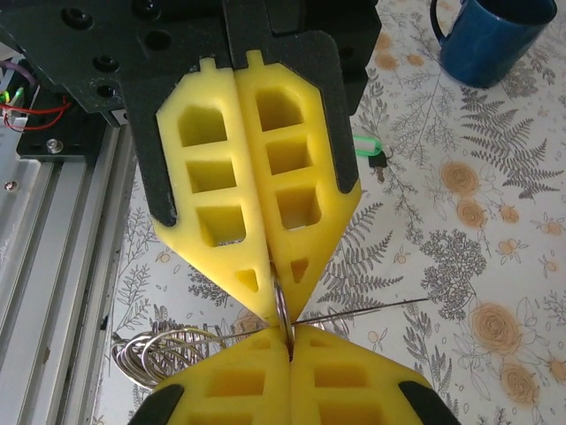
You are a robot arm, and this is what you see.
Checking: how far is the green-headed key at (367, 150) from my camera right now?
~35.0 cm
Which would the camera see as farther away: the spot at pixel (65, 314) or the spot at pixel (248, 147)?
the spot at pixel (65, 314)
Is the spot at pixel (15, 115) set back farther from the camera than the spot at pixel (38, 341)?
yep
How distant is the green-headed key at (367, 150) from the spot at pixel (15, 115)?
~34.7 cm
